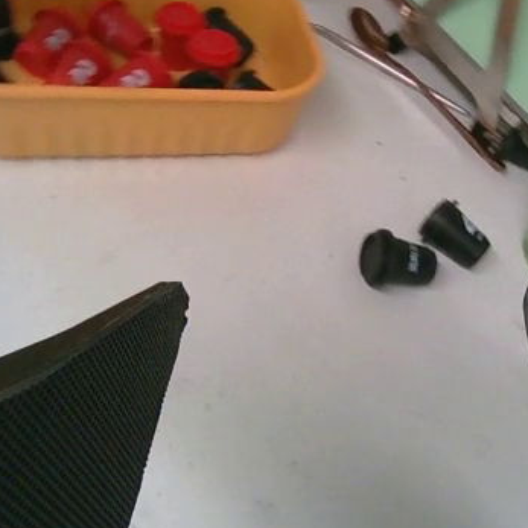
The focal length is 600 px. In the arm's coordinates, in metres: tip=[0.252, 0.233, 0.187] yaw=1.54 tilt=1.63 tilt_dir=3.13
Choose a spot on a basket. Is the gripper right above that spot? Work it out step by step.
Basket: at (31, 117)
Where the gripper would land: (241, 519)
Offset right in the image ≈ -0.149 m
Offset up in the image ≈ 0.183 m
Image right, in the arm's axes = (cos(yaw), sin(yaw)) = (cos(1.54), sin(1.54)) = (0.031, 1.000)
Image up, in the arm's axes = (-sin(yaw), cos(yaw)) = (-1.000, 0.031)
Move = offset right * image right + offset up * image up = -0.149 * (0.031, 1.000) + 0.183 * (-1.000, 0.031) = (-0.188, -0.143) m
Goal = tip + move = (0.252, 0.233) + (-0.188, -0.143) = (0.064, 0.090) m
Length of the move = sqrt((-0.188)^2 + (-0.143)^2) = 0.236 m
Lined up (within 0.02 m)? 0.236 >= 0.02, so no
